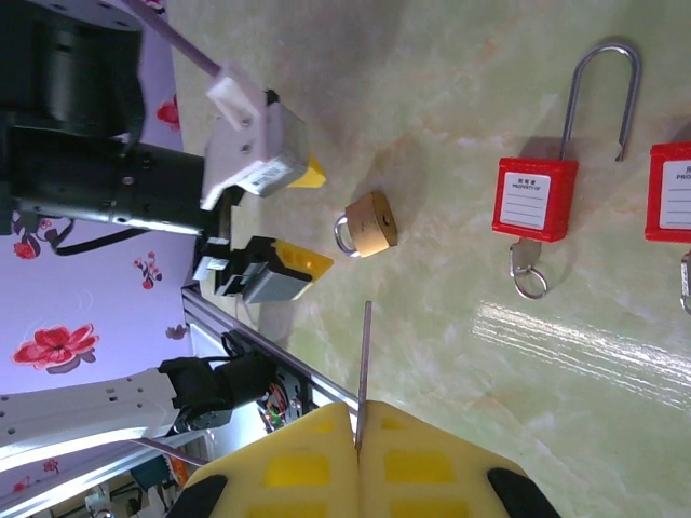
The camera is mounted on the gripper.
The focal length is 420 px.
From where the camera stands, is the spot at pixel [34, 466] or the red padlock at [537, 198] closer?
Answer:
red padlock at [537, 198]
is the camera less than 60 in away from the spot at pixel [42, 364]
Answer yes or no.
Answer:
Yes.
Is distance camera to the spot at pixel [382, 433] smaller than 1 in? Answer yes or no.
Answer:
No.
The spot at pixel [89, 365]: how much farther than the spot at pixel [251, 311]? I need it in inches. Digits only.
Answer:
5.4
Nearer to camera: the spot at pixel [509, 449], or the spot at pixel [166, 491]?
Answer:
spot at pixel [509, 449]
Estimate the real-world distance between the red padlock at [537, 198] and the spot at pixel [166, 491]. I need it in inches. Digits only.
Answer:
54.1
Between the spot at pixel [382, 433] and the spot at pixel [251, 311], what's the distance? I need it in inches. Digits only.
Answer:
21.4
